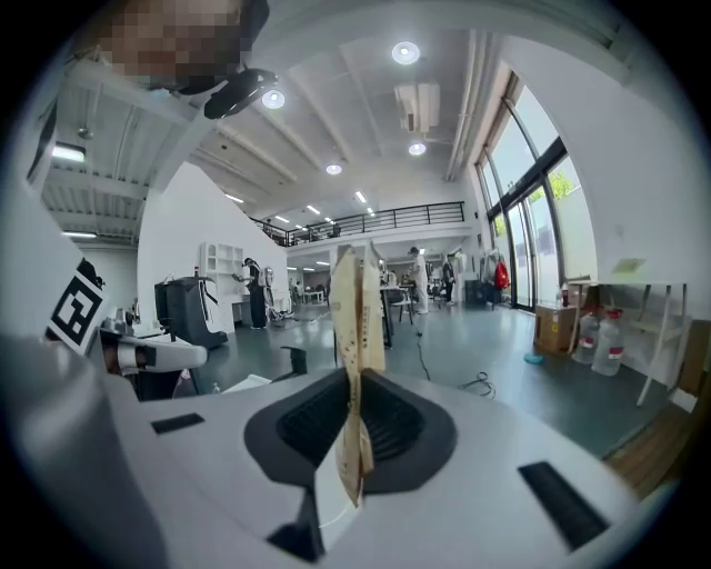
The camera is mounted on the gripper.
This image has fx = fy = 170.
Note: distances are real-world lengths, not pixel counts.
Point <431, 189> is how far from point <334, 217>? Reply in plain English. As the crow flies, point <334, 217> to point <431, 189> is 539.2 centimetres.
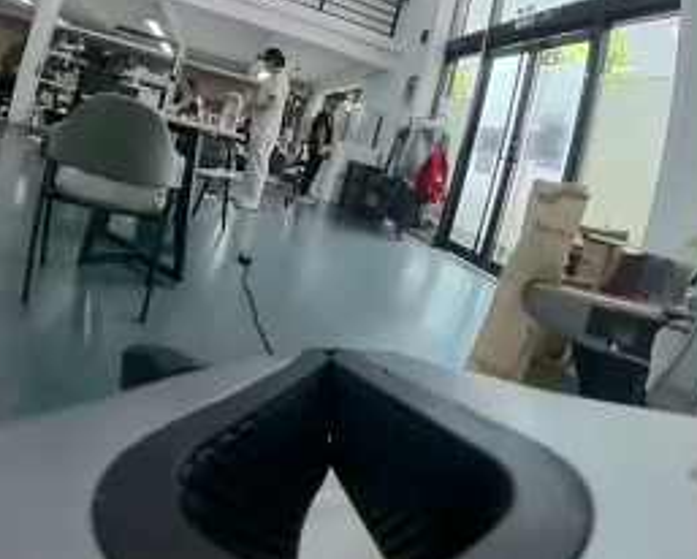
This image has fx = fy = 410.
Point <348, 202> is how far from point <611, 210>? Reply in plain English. As the crow flies, point <611, 210> to point <348, 202> is 385.0 centimetres.
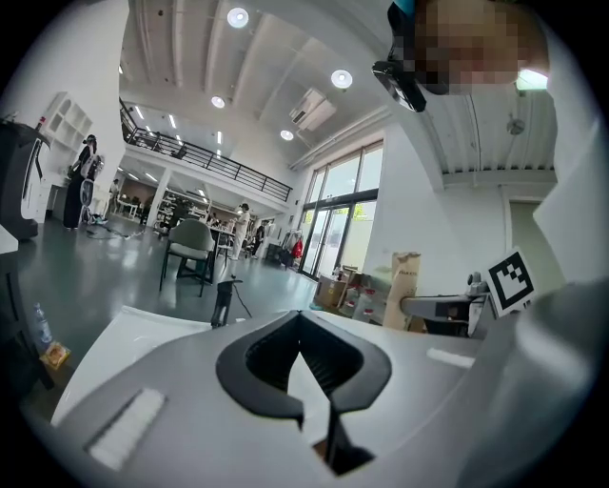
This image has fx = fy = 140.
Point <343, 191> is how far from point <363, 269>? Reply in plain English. As the crow flies, point <363, 269> to point <343, 191> is 271.3 centimetres.
